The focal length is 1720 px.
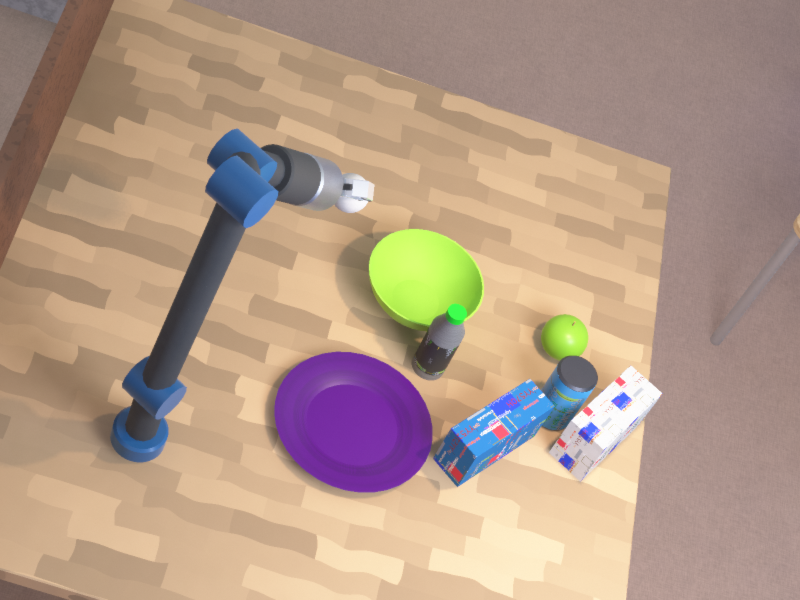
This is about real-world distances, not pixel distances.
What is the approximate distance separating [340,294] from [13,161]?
0.619m

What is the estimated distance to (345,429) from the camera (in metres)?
2.575

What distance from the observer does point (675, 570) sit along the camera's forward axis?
11.956 feet

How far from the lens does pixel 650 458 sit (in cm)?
379.7

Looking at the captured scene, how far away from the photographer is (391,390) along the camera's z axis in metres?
2.632

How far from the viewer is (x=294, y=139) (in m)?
2.886

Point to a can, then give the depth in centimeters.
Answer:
(568, 390), 260.0 centimeters

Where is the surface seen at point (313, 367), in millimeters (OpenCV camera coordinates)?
(-131, 102, 2612)

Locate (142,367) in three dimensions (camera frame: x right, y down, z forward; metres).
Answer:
(-0.349, 0.092, 2.336)

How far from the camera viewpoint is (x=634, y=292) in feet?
9.534

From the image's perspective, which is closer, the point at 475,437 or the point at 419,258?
the point at 475,437

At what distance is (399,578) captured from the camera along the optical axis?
2.459 metres

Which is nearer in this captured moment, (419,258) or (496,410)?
(496,410)

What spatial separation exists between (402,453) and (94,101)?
784 mm

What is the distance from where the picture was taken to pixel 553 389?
8.605 ft

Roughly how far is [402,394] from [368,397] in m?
0.053

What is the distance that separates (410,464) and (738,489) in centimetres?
146.7
